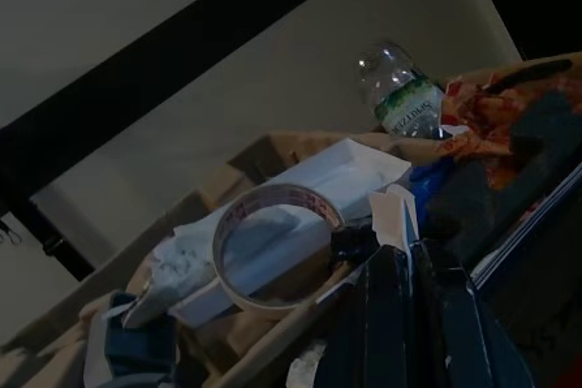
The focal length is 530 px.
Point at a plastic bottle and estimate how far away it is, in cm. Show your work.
Position in the image: (400, 98)
Edges: (378, 121), (422, 74)
Size in pixels = √((422 − 378)² + (121 − 74)²) = 64 px
Physical size ≈ 6.2 cm
Distance = focal length × physical size ÷ size in pixels = 530 × 6.2 ÷ 64 = 51.3 cm
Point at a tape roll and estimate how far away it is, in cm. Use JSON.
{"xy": [275, 242], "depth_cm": 32.7}
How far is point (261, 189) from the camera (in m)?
0.330
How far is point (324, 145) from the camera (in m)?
0.470
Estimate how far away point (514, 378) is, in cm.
7.0
